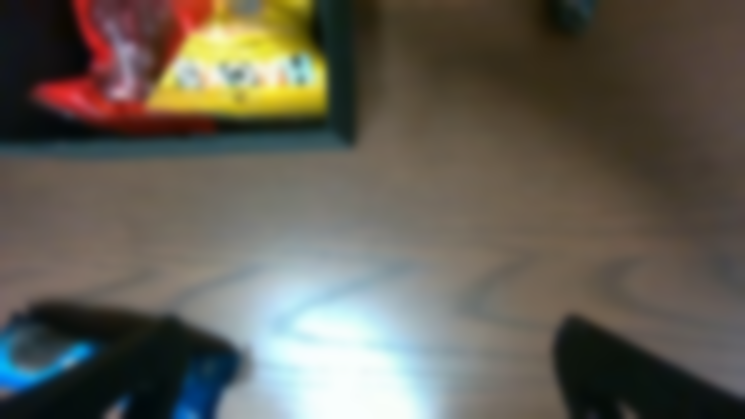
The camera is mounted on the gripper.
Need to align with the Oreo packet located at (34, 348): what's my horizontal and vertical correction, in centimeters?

Left 23.3 cm and down 12.6 cm.

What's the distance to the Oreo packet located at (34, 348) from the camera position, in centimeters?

26.0 cm.

